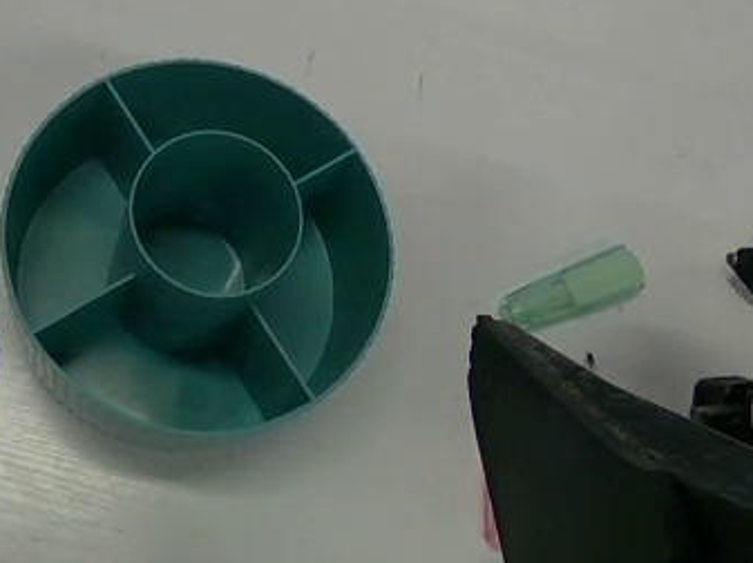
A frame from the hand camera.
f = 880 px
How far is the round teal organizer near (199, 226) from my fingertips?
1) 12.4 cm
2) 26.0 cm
2
